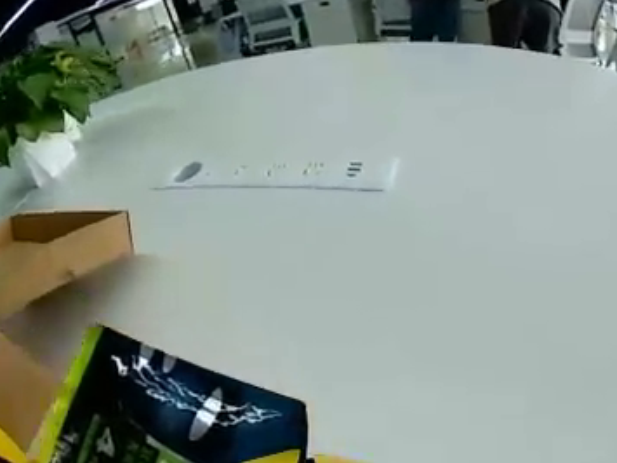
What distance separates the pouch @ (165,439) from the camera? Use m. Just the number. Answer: 0.129
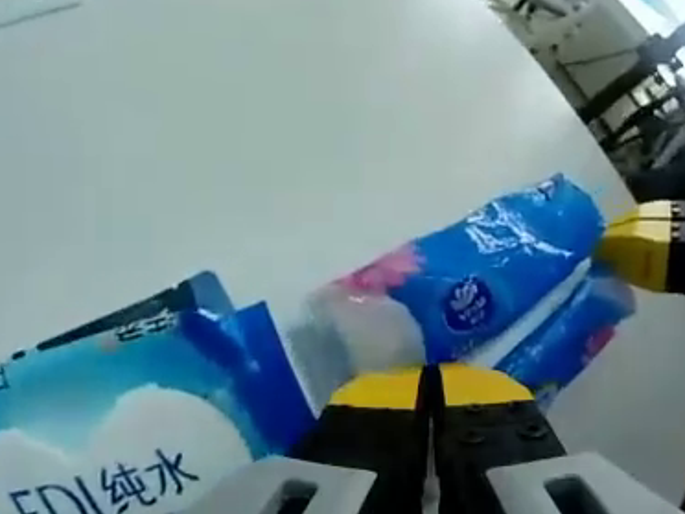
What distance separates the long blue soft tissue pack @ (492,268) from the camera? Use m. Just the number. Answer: 0.120
